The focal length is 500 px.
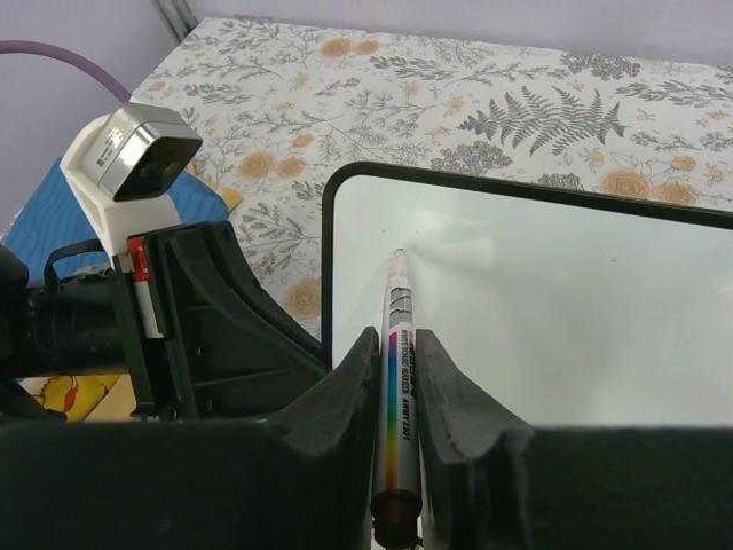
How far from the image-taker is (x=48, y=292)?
0.263m

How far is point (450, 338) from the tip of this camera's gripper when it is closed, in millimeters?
83

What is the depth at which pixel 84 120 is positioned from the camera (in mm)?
657

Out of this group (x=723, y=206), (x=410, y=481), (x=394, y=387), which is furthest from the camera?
(x=723, y=206)

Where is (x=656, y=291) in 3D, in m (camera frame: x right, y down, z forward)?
(0.115, 0.007, 0.187)

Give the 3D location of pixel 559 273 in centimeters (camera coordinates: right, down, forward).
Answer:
(8.0, -0.1, 19.8)

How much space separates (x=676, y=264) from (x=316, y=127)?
0.428m

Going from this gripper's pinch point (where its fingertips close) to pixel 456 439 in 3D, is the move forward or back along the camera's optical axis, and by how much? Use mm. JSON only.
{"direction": "back", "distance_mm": 79}

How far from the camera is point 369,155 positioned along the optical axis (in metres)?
0.500

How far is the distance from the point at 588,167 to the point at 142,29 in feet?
2.044

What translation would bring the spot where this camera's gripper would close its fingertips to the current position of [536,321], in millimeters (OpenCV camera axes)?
(63, 0, 60)

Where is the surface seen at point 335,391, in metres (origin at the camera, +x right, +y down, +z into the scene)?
(-0.006, 0.022, 0.096)

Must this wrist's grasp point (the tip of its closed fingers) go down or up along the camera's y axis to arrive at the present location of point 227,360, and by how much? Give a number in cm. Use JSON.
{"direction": "down", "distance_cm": 2.3}

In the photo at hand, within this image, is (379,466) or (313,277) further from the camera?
(313,277)

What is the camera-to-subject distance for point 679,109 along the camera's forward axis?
1.460ft

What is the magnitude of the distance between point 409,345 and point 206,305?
0.474 feet

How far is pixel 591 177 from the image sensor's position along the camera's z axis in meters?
0.425

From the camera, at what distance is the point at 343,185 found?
0.219 meters

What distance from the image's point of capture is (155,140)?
22.4 cm

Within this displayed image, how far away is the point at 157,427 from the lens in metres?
0.035

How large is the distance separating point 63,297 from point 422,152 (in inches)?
13.16

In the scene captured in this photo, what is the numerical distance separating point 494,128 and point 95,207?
368 millimetres

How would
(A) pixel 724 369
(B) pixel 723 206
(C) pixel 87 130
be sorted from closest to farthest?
1. (A) pixel 724 369
2. (C) pixel 87 130
3. (B) pixel 723 206

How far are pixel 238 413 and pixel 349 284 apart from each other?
90 millimetres

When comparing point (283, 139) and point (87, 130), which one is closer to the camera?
point (87, 130)

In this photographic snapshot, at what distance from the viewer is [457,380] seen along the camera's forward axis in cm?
10.1

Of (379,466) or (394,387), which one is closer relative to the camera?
(379,466)
